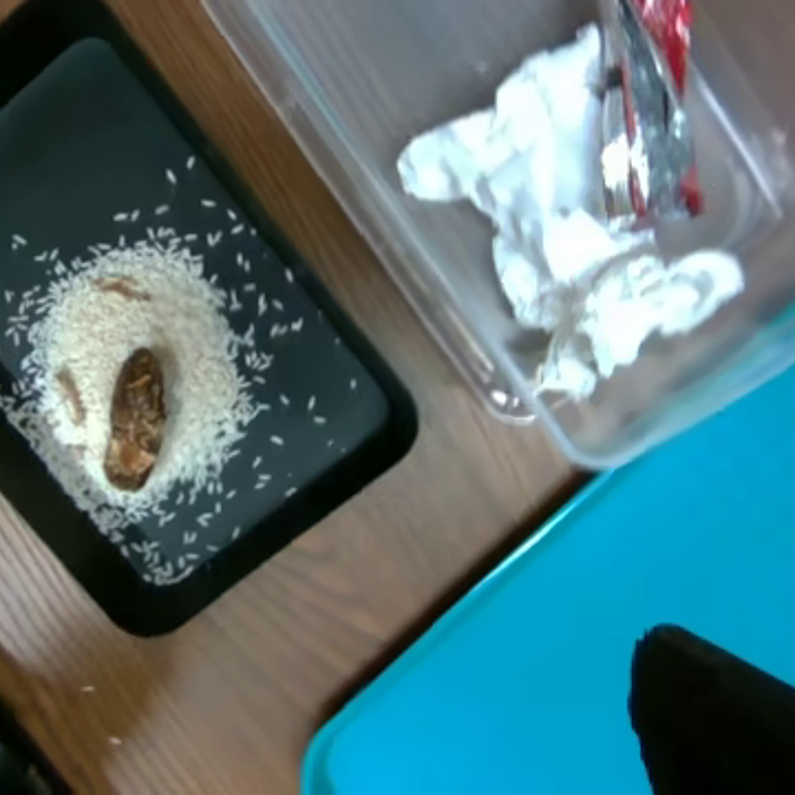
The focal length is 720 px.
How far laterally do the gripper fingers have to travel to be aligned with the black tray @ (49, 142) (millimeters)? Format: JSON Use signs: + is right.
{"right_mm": -122}
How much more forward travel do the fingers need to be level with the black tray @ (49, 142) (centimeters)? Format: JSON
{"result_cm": 30.6}
